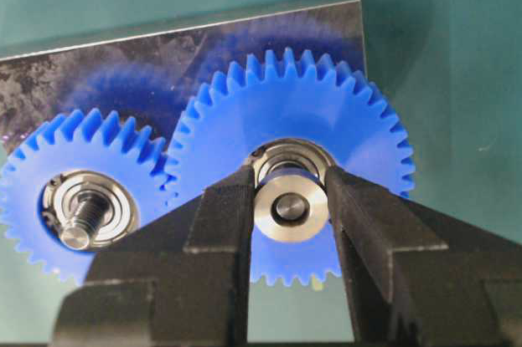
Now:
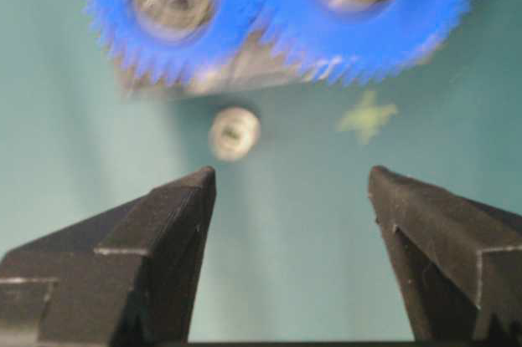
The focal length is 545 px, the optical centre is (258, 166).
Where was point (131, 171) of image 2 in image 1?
hidden
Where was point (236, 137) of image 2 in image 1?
hidden
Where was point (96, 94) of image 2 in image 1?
hidden
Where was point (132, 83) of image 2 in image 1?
hidden
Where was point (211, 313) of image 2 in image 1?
out of view
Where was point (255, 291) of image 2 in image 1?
out of view
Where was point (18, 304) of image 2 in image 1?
on the gripper
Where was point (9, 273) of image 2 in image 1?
on the gripper
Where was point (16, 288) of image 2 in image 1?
on the gripper
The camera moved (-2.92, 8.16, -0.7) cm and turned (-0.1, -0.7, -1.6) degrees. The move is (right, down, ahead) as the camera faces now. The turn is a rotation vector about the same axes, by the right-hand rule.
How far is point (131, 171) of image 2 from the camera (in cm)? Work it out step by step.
Same point in image 1: hidden, so can't triangulate
Estimated depth ~ 30.6 cm
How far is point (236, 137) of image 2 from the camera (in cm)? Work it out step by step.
Same point in image 1: hidden, so can't triangulate
Estimated depth ~ 29.4 cm
